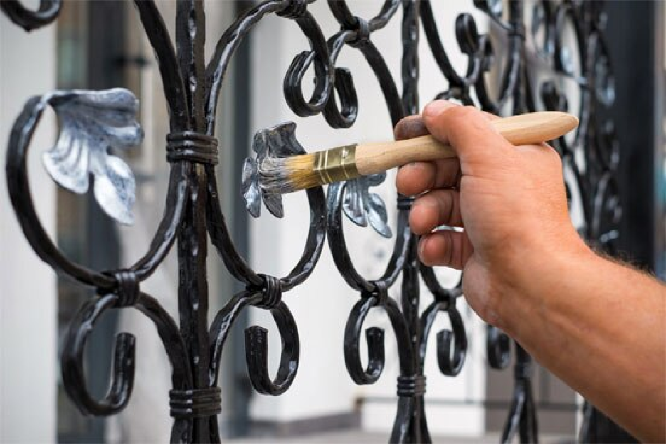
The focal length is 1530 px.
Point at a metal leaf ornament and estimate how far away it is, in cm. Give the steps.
Location: (94, 146)
Endpoints: (85, 90), (110, 216)
Apparent size = √((110 - 85)² + (216 - 90)²) = 128 px
Actual size ≈ 7.5 cm
Depth = focal length · actual size / apparent size = 1530 · 7.5 / 128 = 89.6 cm
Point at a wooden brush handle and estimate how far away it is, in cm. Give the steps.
Location: (439, 150)
Endpoints: (355, 162), (577, 120)
Apparent size = √((577 - 355)² + (162 - 120)²) = 226 px
Actual size ≈ 15.5 cm
Depth = focal length · actual size / apparent size = 1530 · 15.5 / 226 = 104.9 cm
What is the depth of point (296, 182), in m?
1.060
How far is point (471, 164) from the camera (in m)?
1.018
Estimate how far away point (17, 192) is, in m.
0.871
